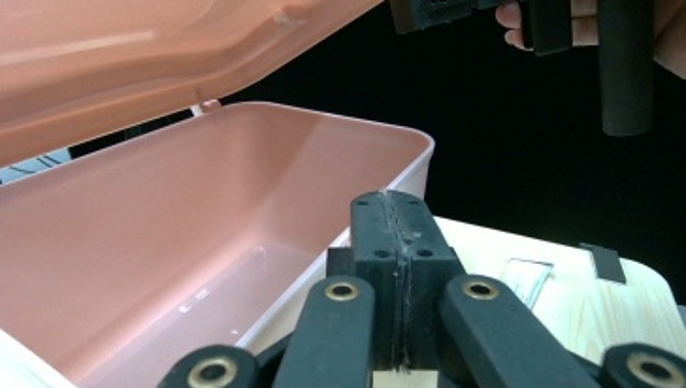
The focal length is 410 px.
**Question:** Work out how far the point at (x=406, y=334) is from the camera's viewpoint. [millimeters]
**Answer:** 79 millimeters

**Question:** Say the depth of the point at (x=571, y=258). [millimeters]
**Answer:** 357 millimeters

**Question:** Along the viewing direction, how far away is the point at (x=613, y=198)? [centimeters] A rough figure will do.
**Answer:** 77 centimeters

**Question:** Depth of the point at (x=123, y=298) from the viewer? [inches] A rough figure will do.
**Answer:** 10 inches

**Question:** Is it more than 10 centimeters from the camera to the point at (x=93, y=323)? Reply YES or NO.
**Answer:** YES

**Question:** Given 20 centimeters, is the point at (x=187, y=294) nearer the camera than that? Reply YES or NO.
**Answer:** NO

